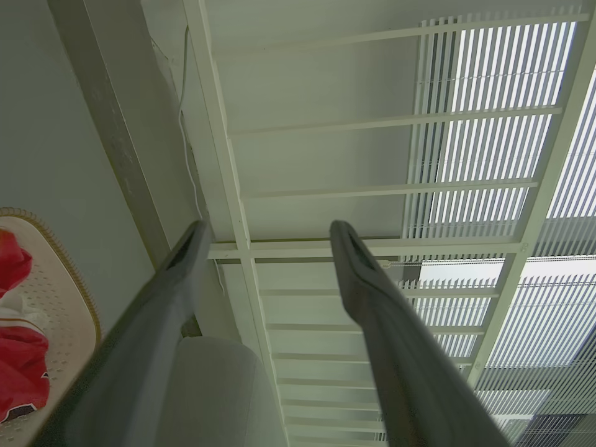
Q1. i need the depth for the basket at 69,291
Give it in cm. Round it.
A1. It's roughly 41 cm from the lens.

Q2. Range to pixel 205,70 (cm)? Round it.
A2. I'd estimate 67 cm.

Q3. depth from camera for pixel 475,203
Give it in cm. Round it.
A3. That's 95 cm.

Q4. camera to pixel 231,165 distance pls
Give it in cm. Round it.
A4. The depth is 80 cm.

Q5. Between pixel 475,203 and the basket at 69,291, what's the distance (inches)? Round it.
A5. Best guess: 40 in.

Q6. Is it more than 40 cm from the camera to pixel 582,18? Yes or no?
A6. Yes.

